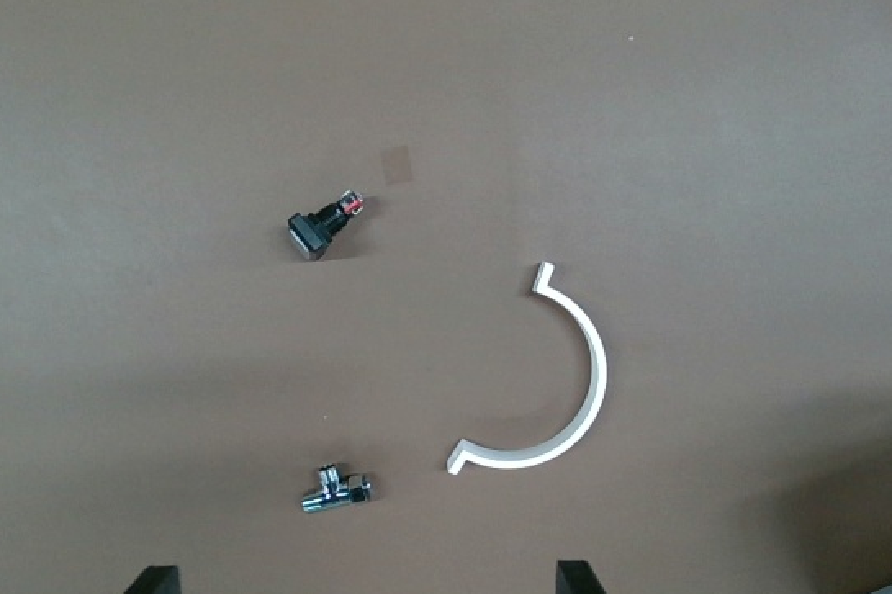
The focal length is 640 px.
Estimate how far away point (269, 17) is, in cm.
51.6
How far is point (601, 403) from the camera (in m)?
0.545
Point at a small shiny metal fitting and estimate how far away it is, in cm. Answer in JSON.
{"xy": [334, 491], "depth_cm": 54.9}
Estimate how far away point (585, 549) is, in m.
0.562
